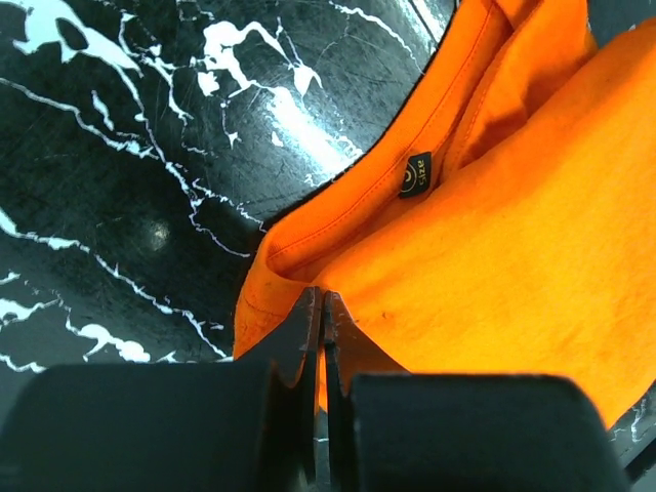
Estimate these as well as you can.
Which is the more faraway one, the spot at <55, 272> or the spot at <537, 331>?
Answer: the spot at <537, 331>
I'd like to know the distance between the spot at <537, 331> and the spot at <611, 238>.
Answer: roughly 5.3 centimeters
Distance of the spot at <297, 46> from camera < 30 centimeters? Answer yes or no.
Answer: yes
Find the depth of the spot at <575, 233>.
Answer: roughly 16.6 centimeters
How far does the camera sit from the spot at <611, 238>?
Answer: roughly 17.7 centimeters
